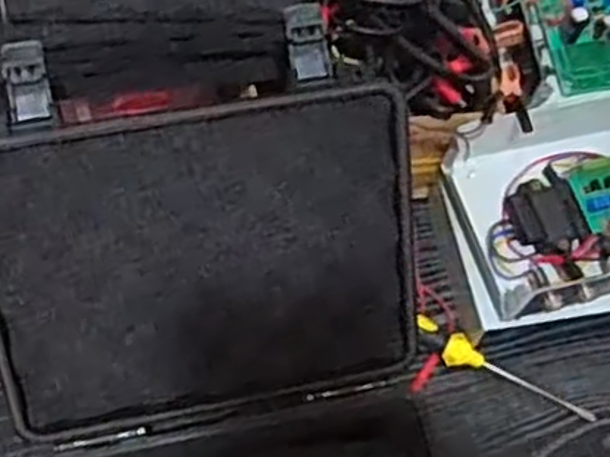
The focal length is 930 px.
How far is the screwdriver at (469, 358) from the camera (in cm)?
74.6
